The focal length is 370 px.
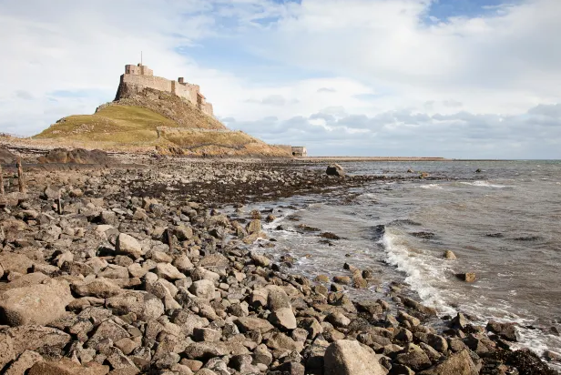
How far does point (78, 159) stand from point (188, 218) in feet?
90.1

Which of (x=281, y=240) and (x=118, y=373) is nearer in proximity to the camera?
(x=118, y=373)

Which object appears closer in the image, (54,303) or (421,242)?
(54,303)

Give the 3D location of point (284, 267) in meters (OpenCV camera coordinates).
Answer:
(0.13, 2.62, 12.21)

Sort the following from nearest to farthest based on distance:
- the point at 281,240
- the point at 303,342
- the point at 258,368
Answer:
the point at 258,368, the point at 303,342, the point at 281,240

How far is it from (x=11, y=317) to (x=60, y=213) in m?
10.8

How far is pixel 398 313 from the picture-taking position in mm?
8791

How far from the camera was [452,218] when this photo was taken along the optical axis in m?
22.5

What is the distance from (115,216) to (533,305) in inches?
565

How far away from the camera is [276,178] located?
43.5 m

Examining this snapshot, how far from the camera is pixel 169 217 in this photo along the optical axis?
691 inches

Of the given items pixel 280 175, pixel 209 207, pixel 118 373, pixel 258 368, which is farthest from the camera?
pixel 280 175

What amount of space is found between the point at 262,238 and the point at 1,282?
10171mm

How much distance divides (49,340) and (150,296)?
186 centimetres

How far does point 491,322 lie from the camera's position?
27.2 ft

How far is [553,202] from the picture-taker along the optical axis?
98.5 ft

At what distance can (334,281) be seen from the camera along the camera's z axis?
11.1 m

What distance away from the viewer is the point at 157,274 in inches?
325

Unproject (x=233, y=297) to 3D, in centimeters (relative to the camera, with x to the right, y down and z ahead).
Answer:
(-106, 247, 837)

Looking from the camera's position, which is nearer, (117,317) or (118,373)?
(118,373)

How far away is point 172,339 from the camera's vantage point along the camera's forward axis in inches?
225

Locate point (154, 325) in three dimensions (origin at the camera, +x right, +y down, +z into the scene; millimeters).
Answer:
(-2017, 2208, 5941)

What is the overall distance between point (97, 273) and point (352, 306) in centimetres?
587
